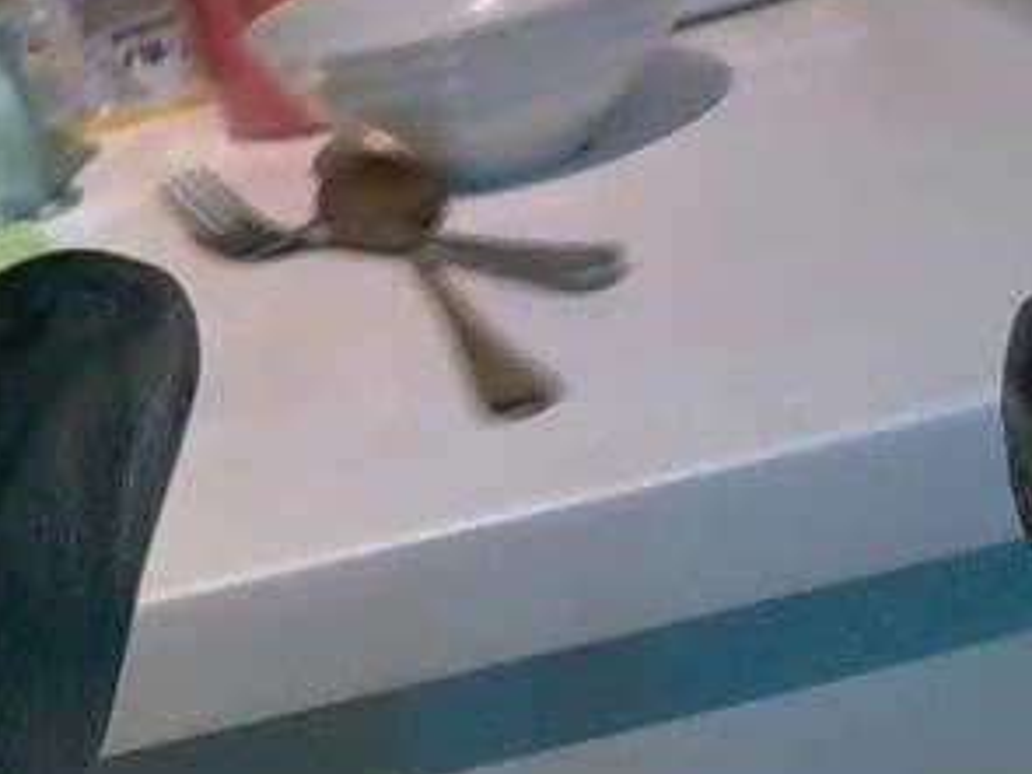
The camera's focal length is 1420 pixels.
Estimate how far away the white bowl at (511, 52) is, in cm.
46.3
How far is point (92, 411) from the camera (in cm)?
8.2
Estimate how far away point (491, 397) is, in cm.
34.2
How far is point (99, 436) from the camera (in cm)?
8.3
